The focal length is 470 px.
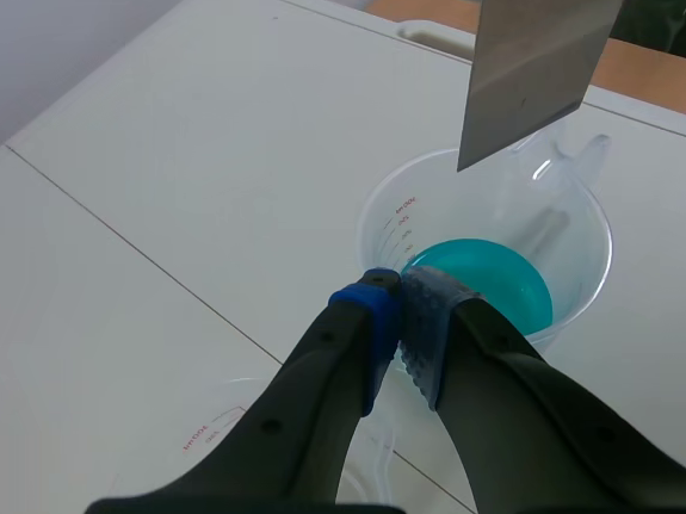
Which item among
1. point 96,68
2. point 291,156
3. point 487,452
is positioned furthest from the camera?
point 96,68

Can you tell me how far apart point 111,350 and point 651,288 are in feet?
1.034

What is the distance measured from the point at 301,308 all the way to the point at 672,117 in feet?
0.877

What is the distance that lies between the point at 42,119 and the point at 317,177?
27.7 centimetres

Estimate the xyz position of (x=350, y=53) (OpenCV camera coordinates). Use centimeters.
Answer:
(0.6, -17.2, 39.9)

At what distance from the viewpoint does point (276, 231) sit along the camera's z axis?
1.035 feet

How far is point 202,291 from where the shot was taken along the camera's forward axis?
0.990ft

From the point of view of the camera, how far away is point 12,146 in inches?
16.37

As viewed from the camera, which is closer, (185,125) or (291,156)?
(291,156)

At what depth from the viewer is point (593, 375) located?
0.743ft

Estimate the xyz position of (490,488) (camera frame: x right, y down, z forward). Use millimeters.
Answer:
(28, 45, 87)

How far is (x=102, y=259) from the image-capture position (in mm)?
332

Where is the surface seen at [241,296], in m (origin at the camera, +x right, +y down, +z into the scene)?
(-0.063, 0.025, 0.294)

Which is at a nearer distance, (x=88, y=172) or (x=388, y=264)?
(x=388, y=264)

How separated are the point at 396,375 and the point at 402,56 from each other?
26.4 centimetres

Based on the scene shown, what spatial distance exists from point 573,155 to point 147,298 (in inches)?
11.43

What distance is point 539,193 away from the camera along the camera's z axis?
22.0cm

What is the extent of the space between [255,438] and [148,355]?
0.245 meters

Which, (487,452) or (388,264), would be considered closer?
(487,452)

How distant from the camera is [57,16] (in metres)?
0.463

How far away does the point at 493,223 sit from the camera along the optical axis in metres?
0.239

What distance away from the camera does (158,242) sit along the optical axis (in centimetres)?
33.1

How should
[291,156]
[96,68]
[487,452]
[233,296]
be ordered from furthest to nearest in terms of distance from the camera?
1. [96,68]
2. [291,156]
3. [233,296]
4. [487,452]
